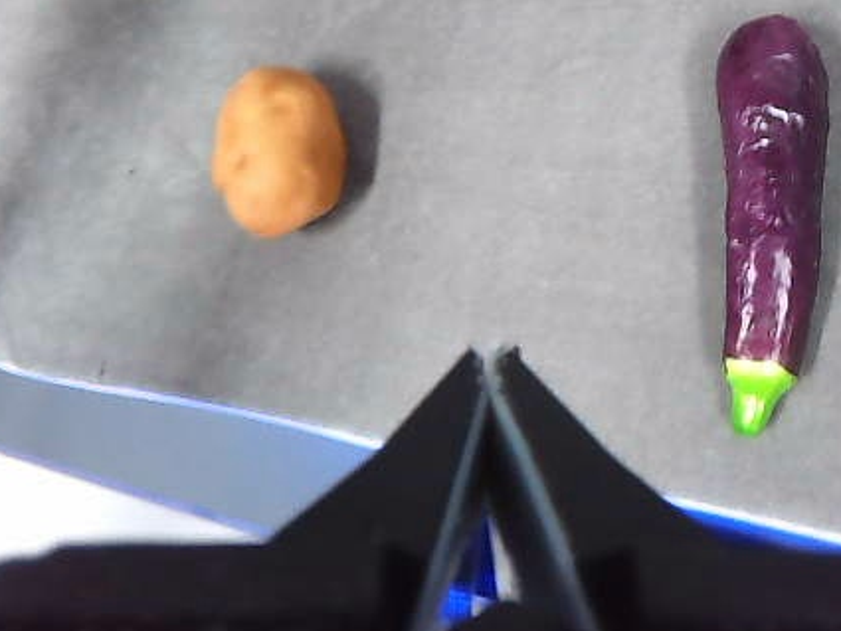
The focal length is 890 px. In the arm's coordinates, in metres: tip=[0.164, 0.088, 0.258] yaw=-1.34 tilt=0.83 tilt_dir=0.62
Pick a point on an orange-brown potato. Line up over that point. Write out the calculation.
Orange-brown potato: pixel (280, 153)
Going straight down, the gripper lands at: (738, 488)
Error right in the picture ≈ -0.191 m
Error up in the picture ≈ 0.151 m
Picture right, in the arm's axes = (cos(yaw), sin(yaw)) = (cos(-1.34), sin(-1.34)) = (0.229, -0.973)
Picture up, in the arm's axes = (-sin(yaw), cos(yaw)) = (0.973, 0.229)
Move = error right × picture right + error up × picture up = -0.191 × (0.229, -0.973) + 0.151 × (0.973, 0.229) = (0.103, 0.220) m
Target = tip + move = (0.164, 0.088) + (0.103, 0.220) = (0.267, 0.308) m
Distance to move = √(0.103² + 0.220²) = 0.243 m
Lined up before the move (within 0.02 m)? 0.243 ≥ 0.02, so no
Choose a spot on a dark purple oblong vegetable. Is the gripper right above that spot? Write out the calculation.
Dark purple oblong vegetable: pixel (772, 82)
Going straight down, the gripper lands at: (738, 488)
Error right in the picture ≈ 0.035 m
Error up in the picture ≈ 0.147 m
Picture right, in the arm's axes = (cos(yaw), sin(yaw)) = (cos(-1.34), sin(-1.34)) = (0.229, -0.973)
Picture up, in the arm's axes = (-sin(yaw), cos(yaw)) = (0.973, 0.229)
Move = error right × picture right + error up × picture up = 0.035 × (0.229, -0.973) + 0.147 × (0.973, 0.229) = (0.151, 0.000) m
Target = tip + move = (0.164, 0.088) + (0.151, 0.000) = (0.315, 0.088) m
Distance to move = √(0.151² + 0.000²) = 0.151 m
Lined up (within 0.02 m)? 0.151 ≥ 0.02, so no
